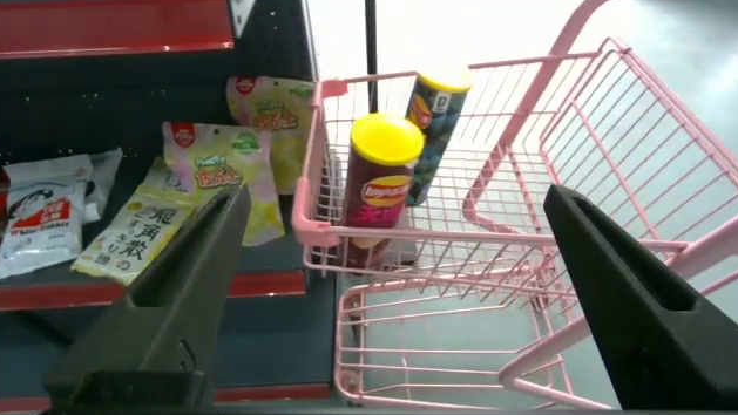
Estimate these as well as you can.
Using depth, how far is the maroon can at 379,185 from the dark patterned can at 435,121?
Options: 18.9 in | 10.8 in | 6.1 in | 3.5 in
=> 6.1 in
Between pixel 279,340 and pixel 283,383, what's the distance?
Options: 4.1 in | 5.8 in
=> 4.1 in
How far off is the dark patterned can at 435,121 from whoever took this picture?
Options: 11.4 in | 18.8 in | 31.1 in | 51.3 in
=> 18.8 in
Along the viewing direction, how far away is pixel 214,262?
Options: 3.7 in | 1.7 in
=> 3.7 in
